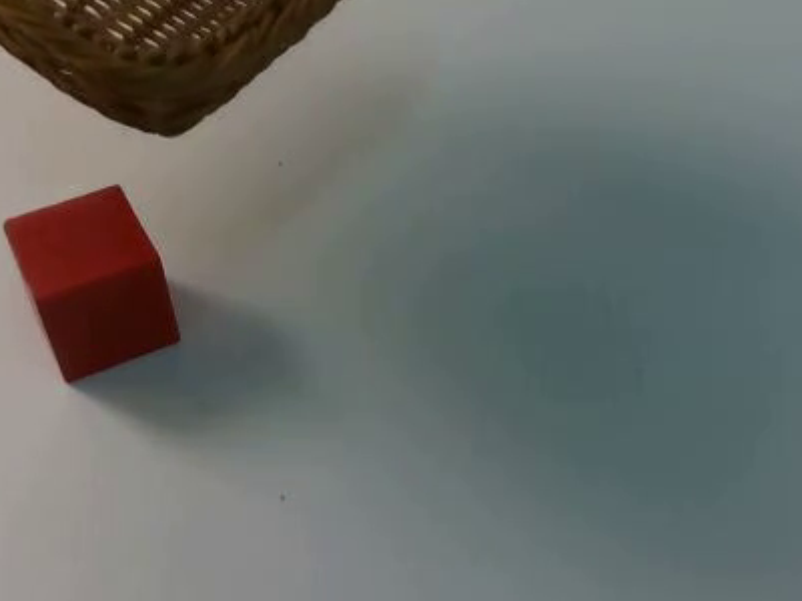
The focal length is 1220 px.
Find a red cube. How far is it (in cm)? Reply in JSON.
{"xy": [91, 263], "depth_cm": 46.7}
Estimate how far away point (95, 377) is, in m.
0.499
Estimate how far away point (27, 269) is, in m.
0.465
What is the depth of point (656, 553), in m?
0.448
